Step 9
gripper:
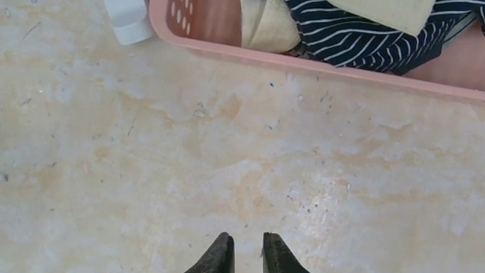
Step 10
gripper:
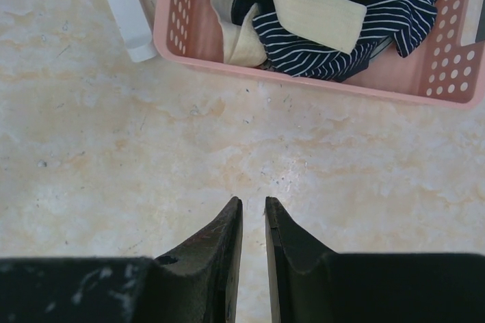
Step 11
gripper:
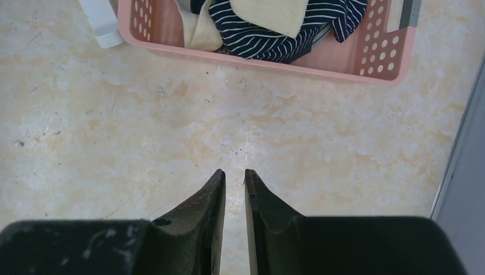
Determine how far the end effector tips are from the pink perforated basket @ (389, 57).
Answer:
Approx. 24.6 centimetres
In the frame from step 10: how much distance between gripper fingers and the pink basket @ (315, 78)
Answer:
Approx. 15.6 centimetres
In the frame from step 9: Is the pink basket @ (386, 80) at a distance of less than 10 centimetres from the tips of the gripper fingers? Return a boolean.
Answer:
False
